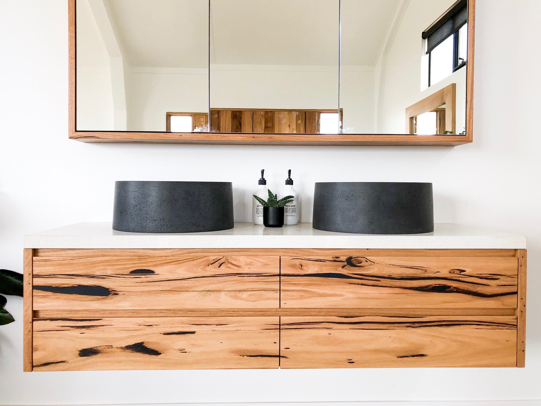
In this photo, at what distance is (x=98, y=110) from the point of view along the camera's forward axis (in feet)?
4.02

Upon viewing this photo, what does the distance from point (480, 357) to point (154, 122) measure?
4.32 feet

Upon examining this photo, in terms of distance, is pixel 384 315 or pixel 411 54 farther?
pixel 411 54

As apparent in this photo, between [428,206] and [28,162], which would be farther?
[28,162]

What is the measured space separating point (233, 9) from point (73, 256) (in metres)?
1.00

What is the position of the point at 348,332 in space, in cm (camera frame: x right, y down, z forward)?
(23, 38, 99)

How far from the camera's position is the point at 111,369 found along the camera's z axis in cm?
96

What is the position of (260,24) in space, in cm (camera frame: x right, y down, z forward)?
(-4, -65, 124)

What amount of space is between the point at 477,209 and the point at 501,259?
1.43 feet

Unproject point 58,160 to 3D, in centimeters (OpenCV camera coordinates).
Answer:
(-84, -17, 133)

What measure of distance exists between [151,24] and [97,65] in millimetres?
249

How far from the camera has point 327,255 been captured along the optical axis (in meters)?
0.98

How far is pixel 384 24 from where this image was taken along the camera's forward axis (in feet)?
4.13

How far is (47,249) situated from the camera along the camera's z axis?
37.6 inches

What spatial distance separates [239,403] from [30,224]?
1107 millimetres

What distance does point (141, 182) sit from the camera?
1.05 meters

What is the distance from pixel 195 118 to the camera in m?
1.24

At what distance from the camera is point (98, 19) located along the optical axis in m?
1.25

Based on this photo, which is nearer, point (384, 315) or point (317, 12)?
point (384, 315)

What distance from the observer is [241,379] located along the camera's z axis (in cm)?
139

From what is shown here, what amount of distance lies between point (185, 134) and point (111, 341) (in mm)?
712
